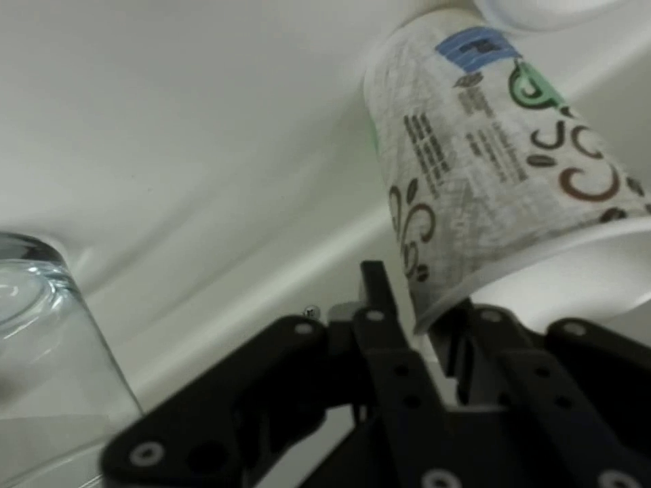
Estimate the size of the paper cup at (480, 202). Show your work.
Actual size ≈ 12.4 cm
Edge pixels: (365, 92), (603, 320)
Apparent size = sqrt((603 - 365)^2 + (320 - 92)^2) = 330 px
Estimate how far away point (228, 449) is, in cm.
8.5
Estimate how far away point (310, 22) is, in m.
0.16
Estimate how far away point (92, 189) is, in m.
0.18
